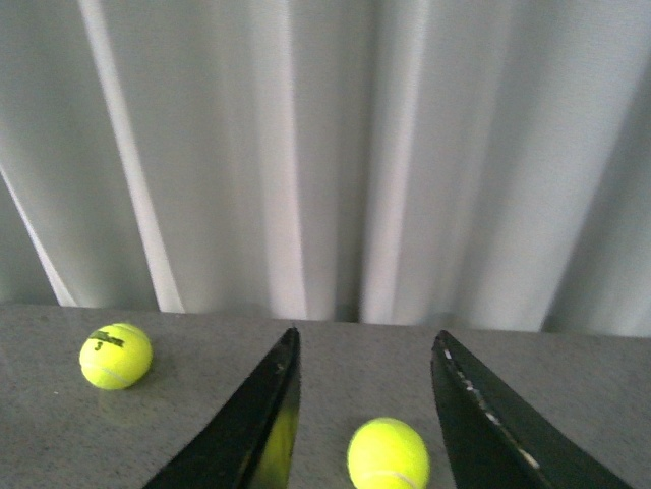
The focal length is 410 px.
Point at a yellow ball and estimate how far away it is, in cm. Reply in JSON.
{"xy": [388, 454], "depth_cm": 31.5}
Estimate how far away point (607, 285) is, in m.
0.525
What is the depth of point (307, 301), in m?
0.516
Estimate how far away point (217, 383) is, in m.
0.451
